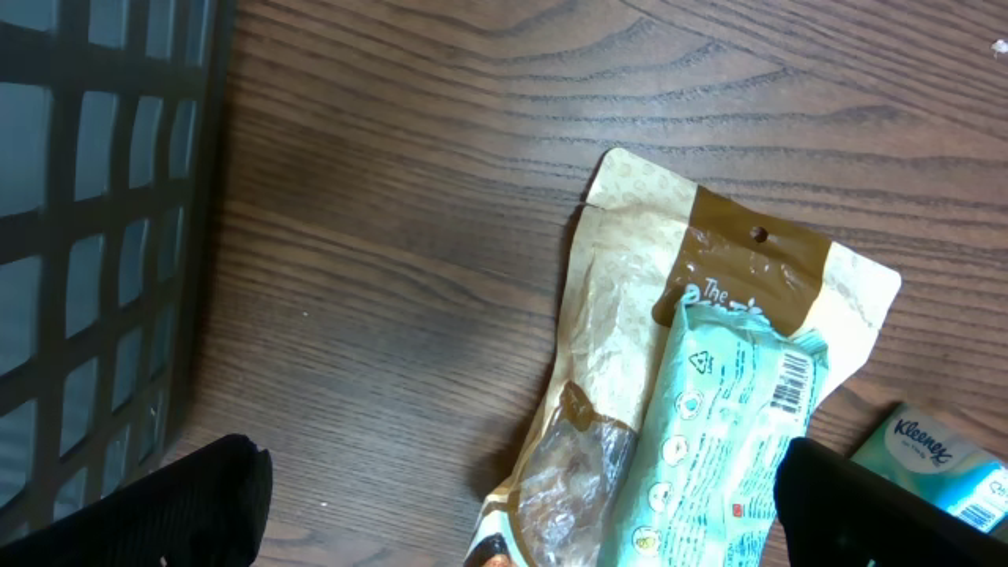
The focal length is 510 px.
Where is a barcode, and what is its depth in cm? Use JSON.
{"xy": [796, 367], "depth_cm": 21.4}
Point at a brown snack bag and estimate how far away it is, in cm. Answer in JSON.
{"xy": [670, 241], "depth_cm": 21.4}
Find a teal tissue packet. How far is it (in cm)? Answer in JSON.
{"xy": [915, 451], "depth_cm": 23.2}
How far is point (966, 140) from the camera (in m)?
0.22
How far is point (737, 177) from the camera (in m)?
0.22
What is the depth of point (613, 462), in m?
0.22
